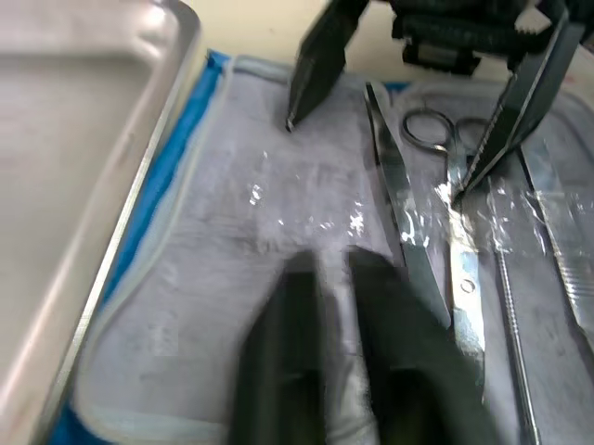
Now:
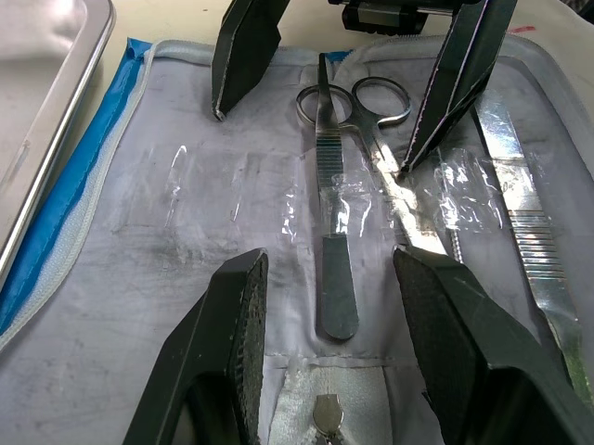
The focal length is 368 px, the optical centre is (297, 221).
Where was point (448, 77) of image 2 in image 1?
[511, 116]
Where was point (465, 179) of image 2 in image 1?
[512, 208]
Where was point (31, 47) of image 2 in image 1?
[118, 47]
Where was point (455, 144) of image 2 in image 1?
[502, 176]
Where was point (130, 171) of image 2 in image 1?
[214, 169]
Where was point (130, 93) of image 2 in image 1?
[210, 99]
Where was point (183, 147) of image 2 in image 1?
[264, 153]
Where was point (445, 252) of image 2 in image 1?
[493, 271]
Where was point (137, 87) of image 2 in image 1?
[217, 95]
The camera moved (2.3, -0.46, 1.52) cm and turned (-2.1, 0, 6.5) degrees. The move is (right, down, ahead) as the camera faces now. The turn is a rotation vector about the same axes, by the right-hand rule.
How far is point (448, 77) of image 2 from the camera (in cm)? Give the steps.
In image 1: (511, 116)
Lens distortion: small
Without the rotation = (511, 116) rotated by (2.1, 0, -6.5) degrees = (499, 77)
Parallax in x = 499 - 448 = 51 px
Pixels from centre = 499 - 297 = 202 px
Depth = (focal length * move right - pixels from centre * move ahead) / parallax = (368 * 2.3 - 202 * 1.52) / 51 = (846.4 - 307.04) / 51 = 539.36 / 51 = 10.6 cm
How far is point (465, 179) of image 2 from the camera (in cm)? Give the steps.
In image 1: (512, 208)
Lens distortion: small
Without the rotation = (512, 208) rotated by (2.1, 0, -6.5) degrees = (509, 170)
Parallax in x = 509 - 465 = 44 px
Pixels from centre = 509 - 297 = 212 px
Depth = (focal length * move right - pixels from centre * move ahead) / parallax = (368 * 2.3 - 212 * 1.52) / 44 = (846.4 - 322.24) / 44 = 524.16 / 44 = 11.9 cm
